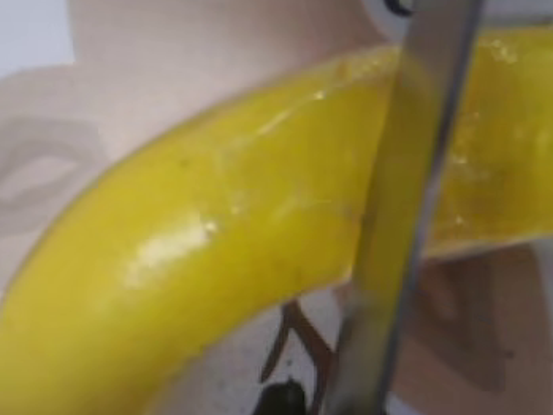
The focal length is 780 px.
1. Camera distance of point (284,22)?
14.5 centimetres
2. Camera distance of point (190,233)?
11.7 centimetres
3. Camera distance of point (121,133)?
14.9 centimetres
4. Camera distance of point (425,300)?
14.9 centimetres
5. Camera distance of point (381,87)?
11.6 centimetres
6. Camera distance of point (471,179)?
11.5 centimetres
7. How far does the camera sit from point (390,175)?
11.3 centimetres
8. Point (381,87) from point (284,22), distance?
3.7 centimetres
